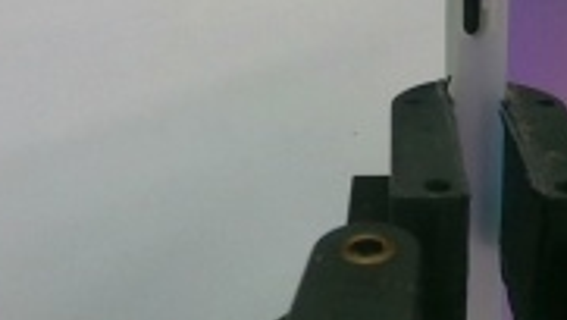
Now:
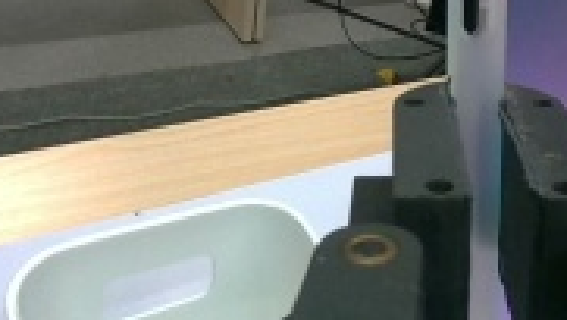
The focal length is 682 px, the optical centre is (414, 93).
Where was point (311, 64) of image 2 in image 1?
out of view
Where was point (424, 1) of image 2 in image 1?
out of view
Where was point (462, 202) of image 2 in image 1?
on the gripper
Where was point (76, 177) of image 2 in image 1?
out of view
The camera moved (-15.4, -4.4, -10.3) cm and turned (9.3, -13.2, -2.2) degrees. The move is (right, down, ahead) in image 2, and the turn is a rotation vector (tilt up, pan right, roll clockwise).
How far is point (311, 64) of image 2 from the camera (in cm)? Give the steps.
Match in image 1: out of view, so can't triangulate
Depth by eye ≈ 178.8 cm
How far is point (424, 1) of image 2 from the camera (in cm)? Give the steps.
Match in image 1: out of view, so can't triangulate
Depth by eye ≈ 200.3 cm
